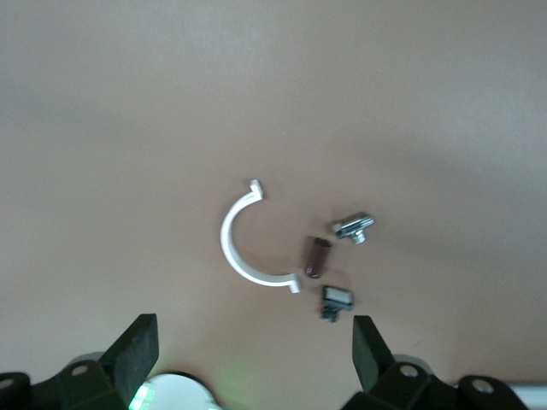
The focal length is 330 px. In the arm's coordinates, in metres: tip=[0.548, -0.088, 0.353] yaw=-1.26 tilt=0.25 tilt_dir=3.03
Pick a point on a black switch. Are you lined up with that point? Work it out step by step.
Black switch: at (338, 300)
Where the gripper would land: (294, 175)
Gap right in the image ≈ 0.073 m
Gap up in the image ≈ -0.203 m
Image right, in the arm's axes = (cos(yaw), sin(yaw)) = (cos(-1.26), sin(-1.26)) = (0.306, -0.952)
Image up, in the arm's axes = (-sin(yaw), cos(yaw)) = (0.952, 0.306)
Move = gap right × image right + gap up × image up = 0.073 × (0.306, -0.952) + (-0.203) × (0.952, 0.306) = (-0.171, -0.132) m
New position = tip + move = (0.548, -0.088) + (-0.171, -0.132) = (0.377, -0.220) m
Length of the move = √((-0.171)² + (-0.132)²) = 0.216 m
Lined up (within 0.02 m)? 0.216 ≥ 0.02, so no
